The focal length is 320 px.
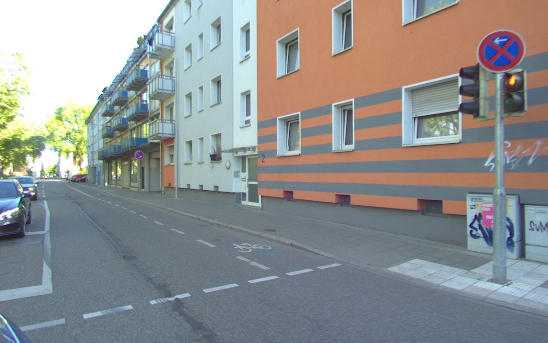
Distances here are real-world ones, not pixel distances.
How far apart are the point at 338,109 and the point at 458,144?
11.9 feet

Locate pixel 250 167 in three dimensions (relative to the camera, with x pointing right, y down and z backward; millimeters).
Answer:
(-1041, -163, -14160)

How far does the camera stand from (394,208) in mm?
7925

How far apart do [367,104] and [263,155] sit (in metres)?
4.95

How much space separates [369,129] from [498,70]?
379 centimetres

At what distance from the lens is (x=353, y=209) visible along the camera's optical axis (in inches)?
355

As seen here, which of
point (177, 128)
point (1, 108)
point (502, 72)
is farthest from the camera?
point (1, 108)

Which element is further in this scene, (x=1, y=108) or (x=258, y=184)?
(x=1, y=108)

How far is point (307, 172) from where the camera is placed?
10299 mm

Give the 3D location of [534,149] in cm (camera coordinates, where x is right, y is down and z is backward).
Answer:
(447, -36, -564)

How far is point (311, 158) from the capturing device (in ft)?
33.2

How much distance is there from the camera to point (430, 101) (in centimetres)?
736

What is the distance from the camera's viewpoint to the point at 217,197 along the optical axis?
53.0 feet

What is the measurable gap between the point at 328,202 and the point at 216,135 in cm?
821

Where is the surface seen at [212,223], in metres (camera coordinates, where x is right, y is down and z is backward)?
(-2.02, 1.67, -10.61)

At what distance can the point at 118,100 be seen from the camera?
3297 centimetres

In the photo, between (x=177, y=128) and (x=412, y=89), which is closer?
(x=412, y=89)

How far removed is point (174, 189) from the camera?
21412 mm

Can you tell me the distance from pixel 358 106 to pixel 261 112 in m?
4.69

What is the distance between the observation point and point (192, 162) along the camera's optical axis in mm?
18338

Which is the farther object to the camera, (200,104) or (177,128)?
(177,128)

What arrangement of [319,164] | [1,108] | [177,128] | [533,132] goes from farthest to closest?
[1,108] > [177,128] > [319,164] > [533,132]

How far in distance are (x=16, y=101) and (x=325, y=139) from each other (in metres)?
40.6
